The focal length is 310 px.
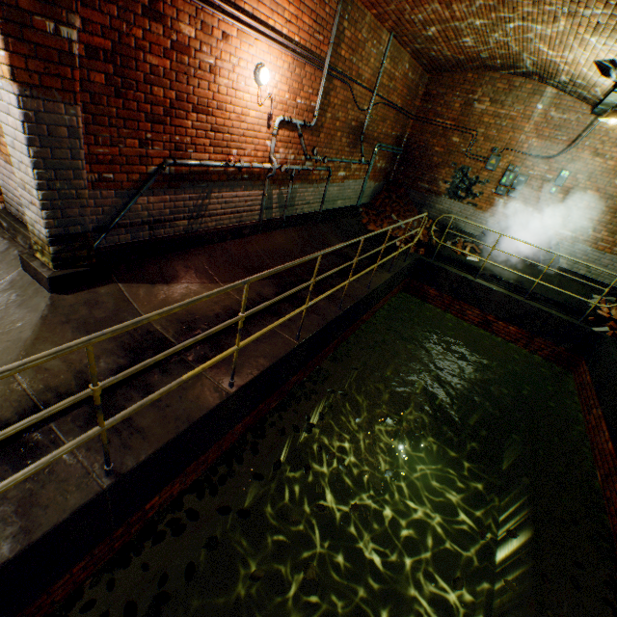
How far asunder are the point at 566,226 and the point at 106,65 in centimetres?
1083

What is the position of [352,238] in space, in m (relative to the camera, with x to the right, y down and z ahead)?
(1.17, -1.86, 8.21)

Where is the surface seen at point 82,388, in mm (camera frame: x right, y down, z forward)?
(-2018, 710, 2754)

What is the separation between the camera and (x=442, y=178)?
9930 mm

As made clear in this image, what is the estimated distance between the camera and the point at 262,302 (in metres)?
4.66

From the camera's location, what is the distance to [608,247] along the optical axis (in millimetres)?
8359

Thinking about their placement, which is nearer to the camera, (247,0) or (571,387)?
(247,0)

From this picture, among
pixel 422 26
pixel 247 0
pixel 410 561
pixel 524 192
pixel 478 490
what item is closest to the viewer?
pixel 247 0

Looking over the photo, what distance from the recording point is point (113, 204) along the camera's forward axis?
3.61 m

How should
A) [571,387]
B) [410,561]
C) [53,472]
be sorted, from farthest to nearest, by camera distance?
[571,387]
[410,561]
[53,472]

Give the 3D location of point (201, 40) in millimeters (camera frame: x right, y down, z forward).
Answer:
(-1232, -3104, 3566)

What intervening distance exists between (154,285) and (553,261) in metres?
10.4

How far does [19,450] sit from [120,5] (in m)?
3.93

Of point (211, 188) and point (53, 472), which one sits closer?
point (53, 472)

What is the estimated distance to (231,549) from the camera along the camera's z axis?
5812 mm

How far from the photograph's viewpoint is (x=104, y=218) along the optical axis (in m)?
3.60

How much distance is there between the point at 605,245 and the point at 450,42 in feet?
21.8

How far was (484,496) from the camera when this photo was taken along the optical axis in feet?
26.3

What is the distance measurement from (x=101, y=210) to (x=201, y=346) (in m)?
1.92

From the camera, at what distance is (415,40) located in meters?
6.86

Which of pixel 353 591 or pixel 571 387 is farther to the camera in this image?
pixel 571 387

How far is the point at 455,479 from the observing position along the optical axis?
857 centimetres

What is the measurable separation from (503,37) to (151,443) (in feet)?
29.4
